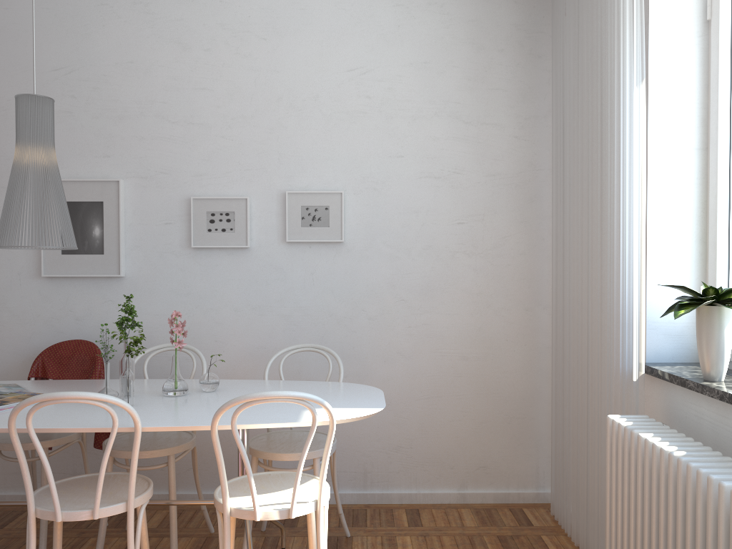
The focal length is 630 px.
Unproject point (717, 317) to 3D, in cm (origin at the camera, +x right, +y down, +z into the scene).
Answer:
(109, 10, 196)

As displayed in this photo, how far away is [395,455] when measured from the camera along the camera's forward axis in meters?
3.50

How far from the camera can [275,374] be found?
3486 mm

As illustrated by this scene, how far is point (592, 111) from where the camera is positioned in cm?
270

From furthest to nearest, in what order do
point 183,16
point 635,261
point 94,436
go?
point 183,16, point 94,436, point 635,261

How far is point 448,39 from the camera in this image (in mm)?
3451

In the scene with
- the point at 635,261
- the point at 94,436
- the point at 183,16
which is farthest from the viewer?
the point at 183,16

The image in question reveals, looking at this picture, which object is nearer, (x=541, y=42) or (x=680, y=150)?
(x=680, y=150)

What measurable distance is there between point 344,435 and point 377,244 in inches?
42.0

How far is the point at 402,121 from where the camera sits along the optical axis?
11.3 ft

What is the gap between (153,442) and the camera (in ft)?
9.38

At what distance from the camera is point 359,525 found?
3201 millimetres

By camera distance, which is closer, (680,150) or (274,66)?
(680,150)

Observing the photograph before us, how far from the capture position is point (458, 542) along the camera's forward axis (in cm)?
300

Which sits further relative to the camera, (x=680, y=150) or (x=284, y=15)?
(x=284, y=15)

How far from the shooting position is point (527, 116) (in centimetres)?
346

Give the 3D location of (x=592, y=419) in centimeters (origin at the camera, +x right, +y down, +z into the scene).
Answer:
(98, 58, 273)

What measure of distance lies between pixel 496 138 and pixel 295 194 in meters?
1.14

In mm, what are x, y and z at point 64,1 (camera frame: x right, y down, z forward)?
(-1629, -1535, 3428)

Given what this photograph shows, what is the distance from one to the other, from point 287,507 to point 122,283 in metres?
1.91

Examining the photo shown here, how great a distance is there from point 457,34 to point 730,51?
59.8 inches

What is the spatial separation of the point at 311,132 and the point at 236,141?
0.41 m

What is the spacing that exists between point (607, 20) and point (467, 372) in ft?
6.10
